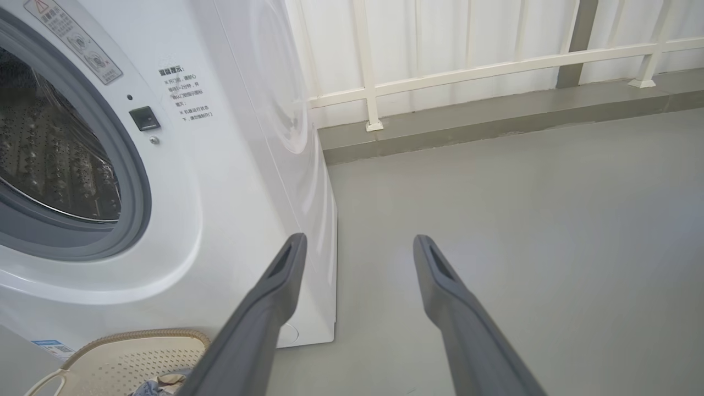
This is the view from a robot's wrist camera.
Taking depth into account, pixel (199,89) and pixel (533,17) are 1.193 m apart.
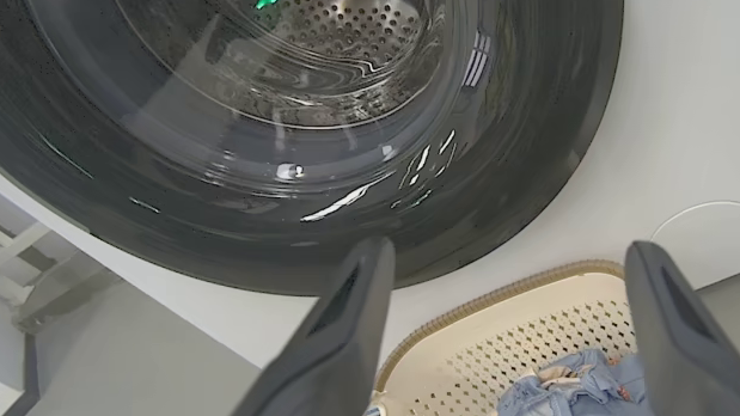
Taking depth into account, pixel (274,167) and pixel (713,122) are 0.343 m apart.
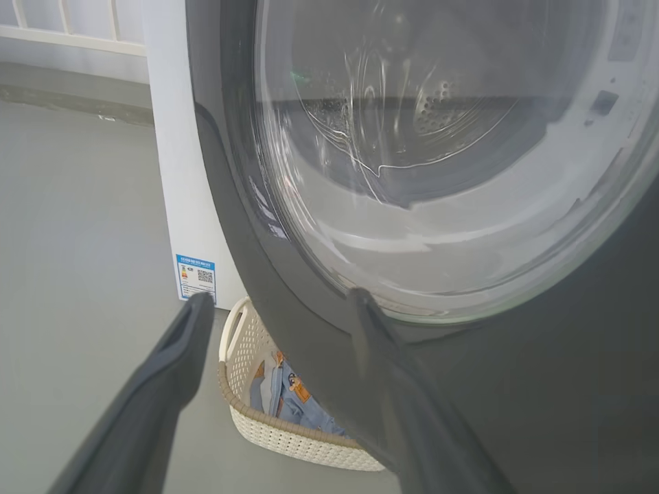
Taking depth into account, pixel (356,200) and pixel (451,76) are 0.178 m apart.
